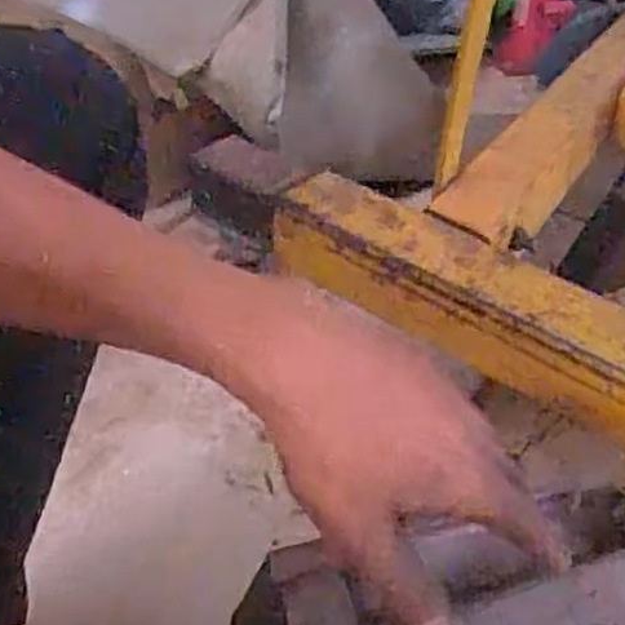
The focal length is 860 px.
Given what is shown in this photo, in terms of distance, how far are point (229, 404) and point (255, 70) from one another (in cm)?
35.8

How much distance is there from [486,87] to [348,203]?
650 mm

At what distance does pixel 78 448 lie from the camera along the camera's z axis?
768mm

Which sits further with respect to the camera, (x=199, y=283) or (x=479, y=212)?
(x=479, y=212)

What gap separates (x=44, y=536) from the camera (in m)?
0.74

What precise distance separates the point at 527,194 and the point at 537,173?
0.96 inches

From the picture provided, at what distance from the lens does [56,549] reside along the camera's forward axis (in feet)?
2.41

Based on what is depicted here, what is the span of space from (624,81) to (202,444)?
0.60 meters

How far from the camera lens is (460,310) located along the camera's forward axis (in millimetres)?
668

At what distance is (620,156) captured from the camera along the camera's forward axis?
0.94 m

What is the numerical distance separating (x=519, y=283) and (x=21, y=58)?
0.38m

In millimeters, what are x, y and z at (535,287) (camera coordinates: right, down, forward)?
(173, -20, 650)

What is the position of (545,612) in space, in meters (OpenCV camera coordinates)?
(0.114, 0.144, 0.422)

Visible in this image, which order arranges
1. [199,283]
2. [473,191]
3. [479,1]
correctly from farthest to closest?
[473,191], [479,1], [199,283]

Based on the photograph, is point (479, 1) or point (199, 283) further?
point (479, 1)

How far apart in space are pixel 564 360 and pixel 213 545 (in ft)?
1.03

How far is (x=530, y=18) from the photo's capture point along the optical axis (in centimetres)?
123.9

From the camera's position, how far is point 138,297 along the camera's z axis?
325 mm

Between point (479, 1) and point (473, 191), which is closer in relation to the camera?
point (479, 1)

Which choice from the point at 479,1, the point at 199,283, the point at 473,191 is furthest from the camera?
the point at 473,191

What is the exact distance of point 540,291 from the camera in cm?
64.7

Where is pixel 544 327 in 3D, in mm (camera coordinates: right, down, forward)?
(174, 11, 627)

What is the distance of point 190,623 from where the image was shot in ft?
2.28
